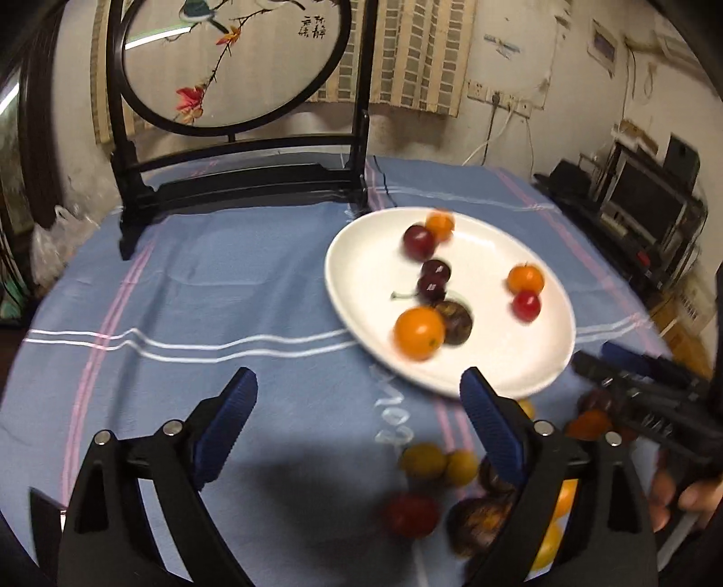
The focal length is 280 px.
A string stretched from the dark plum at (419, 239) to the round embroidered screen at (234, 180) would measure 258 millimeters.
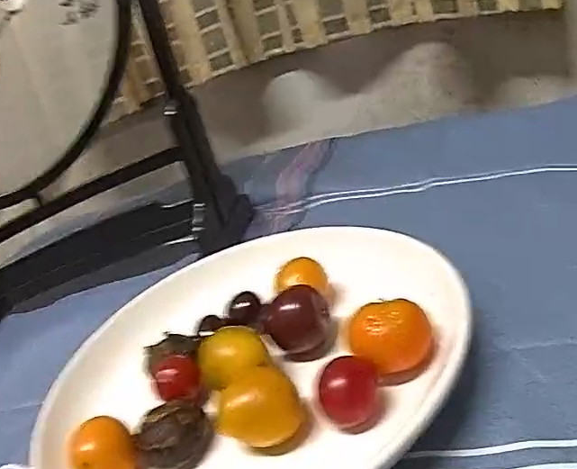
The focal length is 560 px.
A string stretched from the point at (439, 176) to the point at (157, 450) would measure 345 millimeters.
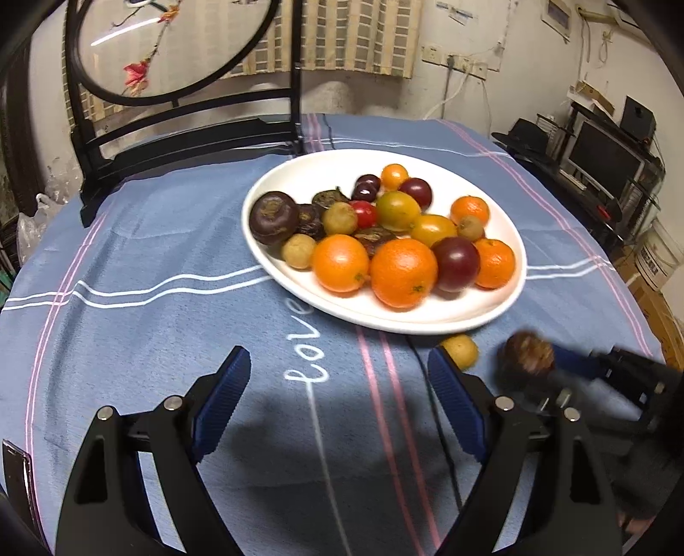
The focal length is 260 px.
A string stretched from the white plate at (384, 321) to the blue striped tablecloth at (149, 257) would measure 221 millimeters.
